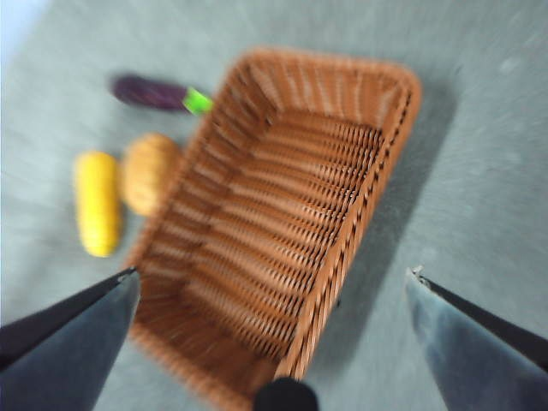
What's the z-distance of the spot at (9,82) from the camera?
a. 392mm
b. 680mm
b
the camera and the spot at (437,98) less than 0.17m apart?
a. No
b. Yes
a
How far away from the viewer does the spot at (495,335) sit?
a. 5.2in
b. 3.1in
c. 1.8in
b
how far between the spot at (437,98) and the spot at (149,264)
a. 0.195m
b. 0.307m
b
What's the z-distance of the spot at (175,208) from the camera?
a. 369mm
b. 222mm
a
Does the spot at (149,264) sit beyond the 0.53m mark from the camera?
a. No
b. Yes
a
